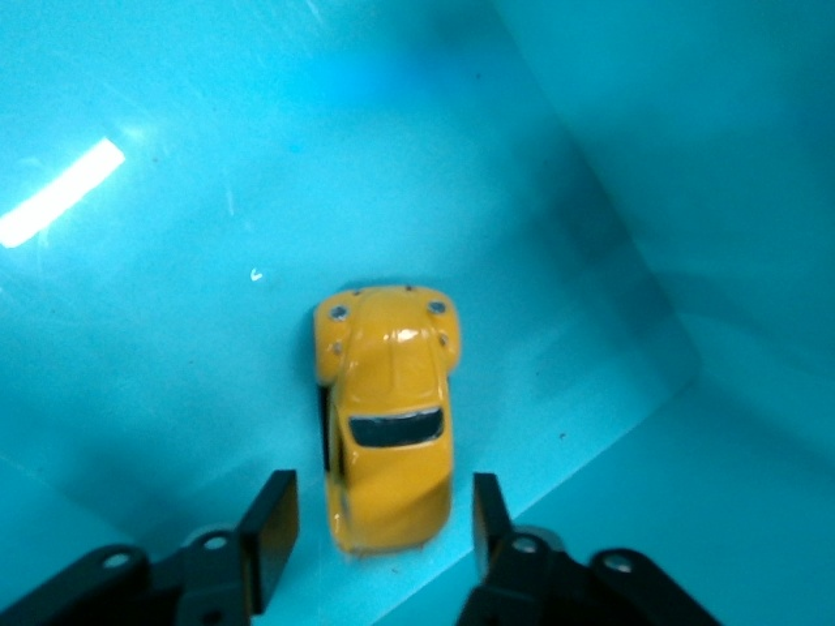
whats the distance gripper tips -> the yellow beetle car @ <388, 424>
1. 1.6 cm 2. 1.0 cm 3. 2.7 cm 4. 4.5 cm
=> 3
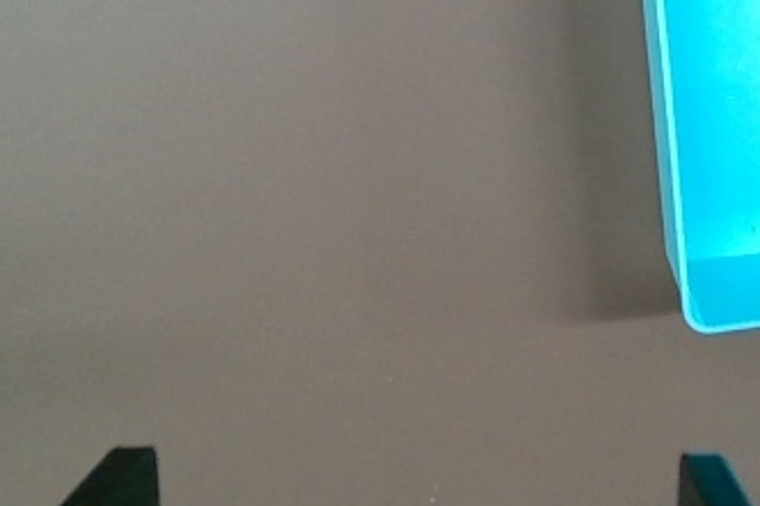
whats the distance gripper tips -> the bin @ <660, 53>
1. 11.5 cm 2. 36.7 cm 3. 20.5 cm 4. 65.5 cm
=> 2
